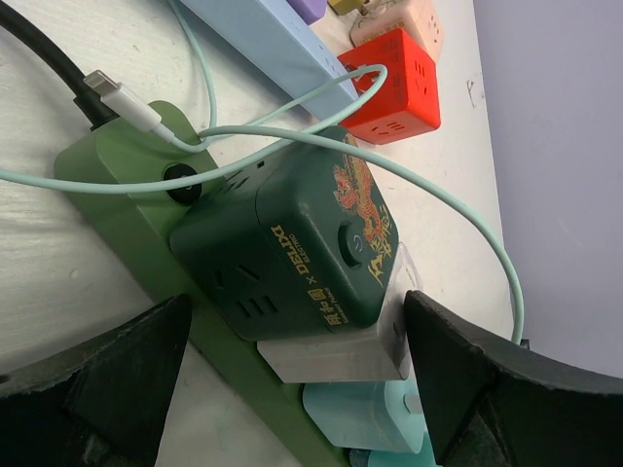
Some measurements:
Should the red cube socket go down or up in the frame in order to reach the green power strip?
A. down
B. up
A.
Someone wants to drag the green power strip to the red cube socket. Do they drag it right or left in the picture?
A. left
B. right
B.
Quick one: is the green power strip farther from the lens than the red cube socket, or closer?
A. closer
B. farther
A.
